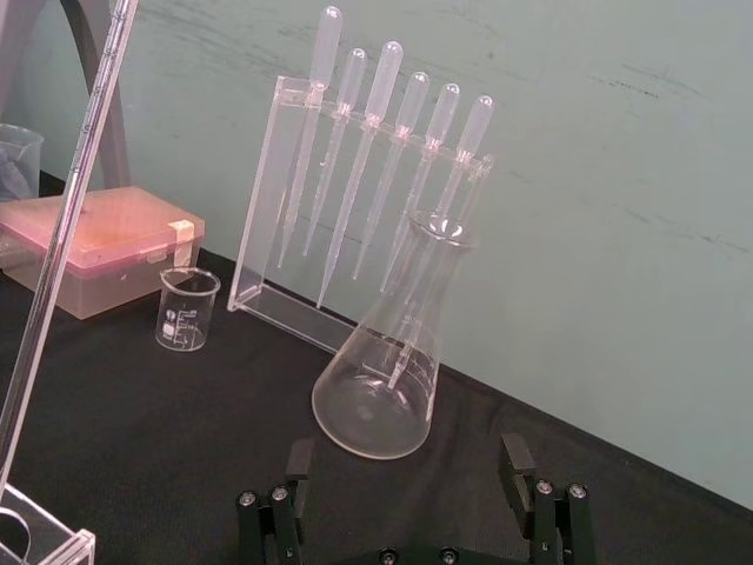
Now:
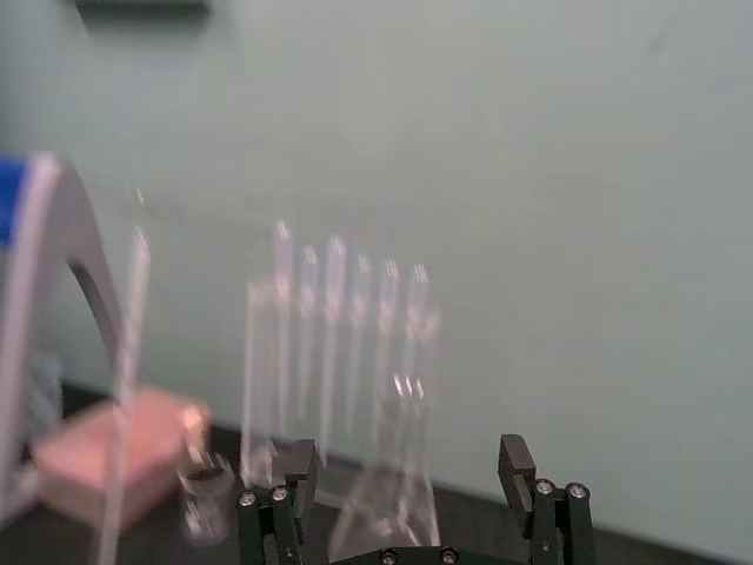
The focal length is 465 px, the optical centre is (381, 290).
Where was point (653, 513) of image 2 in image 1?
[627, 445]
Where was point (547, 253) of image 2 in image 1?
[608, 152]
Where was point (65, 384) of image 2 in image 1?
[49, 171]
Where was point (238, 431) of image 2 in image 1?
[232, 259]
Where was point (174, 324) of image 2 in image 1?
[177, 151]
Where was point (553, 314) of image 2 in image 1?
[592, 223]
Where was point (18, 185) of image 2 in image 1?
out of view
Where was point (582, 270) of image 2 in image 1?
[641, 179]
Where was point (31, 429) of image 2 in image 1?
out of view
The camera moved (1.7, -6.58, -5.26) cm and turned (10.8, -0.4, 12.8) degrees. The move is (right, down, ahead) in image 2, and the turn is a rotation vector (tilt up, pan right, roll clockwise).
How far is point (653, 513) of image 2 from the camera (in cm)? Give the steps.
In image 1: (627, 445)
Lens distortion: small
With the camera's turn undone = (627, 445) rotated by (-10.8, 0.4, -12.8) degrees = (690, 484)
Shift in x = 690 - 653 = 37 px
Pixels from centre = 690 - 381 = 309 px
Depth = (focal length * move right - pixels from centre * move ahead) / shift = (465 * 1.7 - 309 * (-5.26)) / 37 = (790.5 - (-1625.34)) / 37 = 2415.84 / 37 = 65.3 cm
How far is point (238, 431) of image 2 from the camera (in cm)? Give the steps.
In image 1: (232, 259)
Lens distortion: small
With the camera's turn undone = (232, 259) rotated by (-10.8, 0.4, -12.8) degrees = (240, 380)
Shift in y = 380 - 431 = -51 px
Pixels from centre = 380 - 290 = 90 px
Depth = (focal length * move down - pixels from centre * move ahead) / shift = (465 * (-6.58) - 90 * (-5.26)) / (-51) = (-3059.7 - (-473.4)) / (-51) = -2586.3 / (-51) = 50.7 cm
